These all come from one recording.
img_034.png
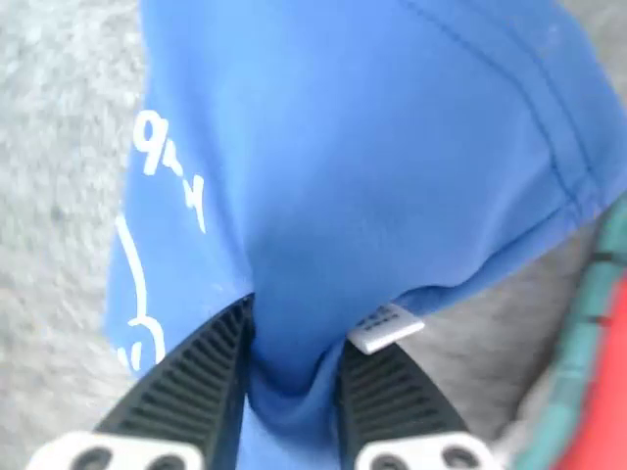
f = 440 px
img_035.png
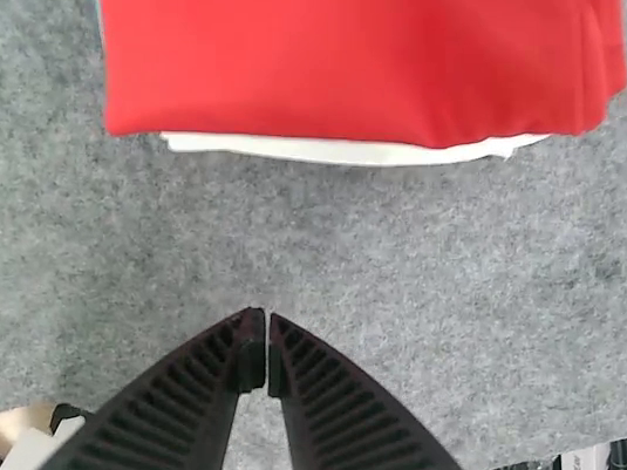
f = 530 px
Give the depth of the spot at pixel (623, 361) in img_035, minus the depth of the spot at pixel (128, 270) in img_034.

0.085 meters

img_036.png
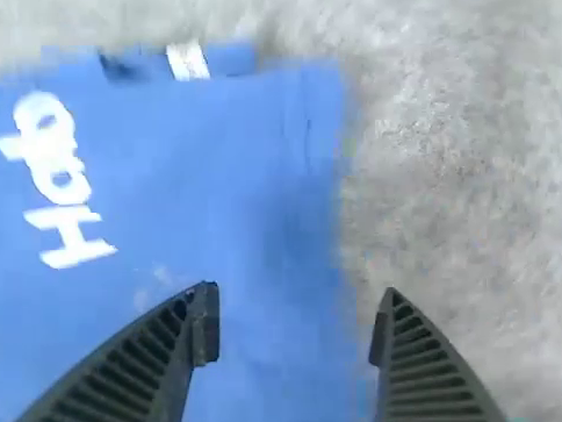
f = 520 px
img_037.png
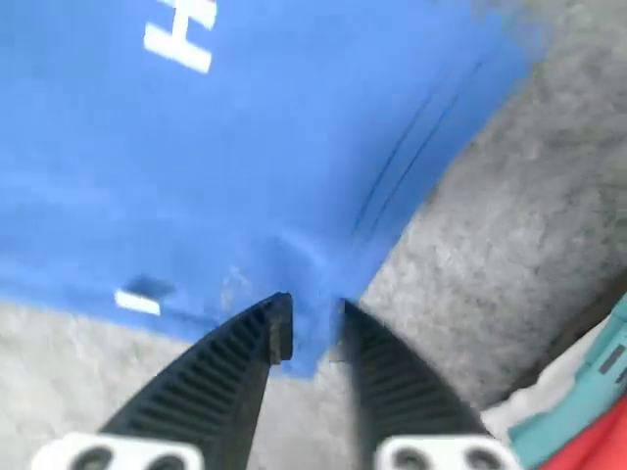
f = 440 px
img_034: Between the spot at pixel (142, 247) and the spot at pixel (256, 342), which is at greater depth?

the spot at pixel (142, 247)

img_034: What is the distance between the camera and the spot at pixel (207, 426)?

0.083 meters

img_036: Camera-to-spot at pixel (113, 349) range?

0.100 meters

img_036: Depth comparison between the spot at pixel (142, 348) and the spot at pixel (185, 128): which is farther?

the spot at pixel (185, 128)

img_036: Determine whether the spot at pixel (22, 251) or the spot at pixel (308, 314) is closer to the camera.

the spot at pixel (22, 251)

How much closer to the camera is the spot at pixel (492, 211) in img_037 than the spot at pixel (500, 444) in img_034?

0.056 meters

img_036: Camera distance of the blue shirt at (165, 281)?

0.183 meters

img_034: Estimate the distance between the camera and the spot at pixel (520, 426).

0.213 meters

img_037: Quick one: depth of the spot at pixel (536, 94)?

0.152 meters

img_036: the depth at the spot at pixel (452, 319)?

0.214 meters

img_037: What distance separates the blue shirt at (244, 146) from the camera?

0.153 meters

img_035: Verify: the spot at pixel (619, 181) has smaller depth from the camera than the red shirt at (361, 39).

no

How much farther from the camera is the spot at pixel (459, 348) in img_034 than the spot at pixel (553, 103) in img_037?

0.060 meters

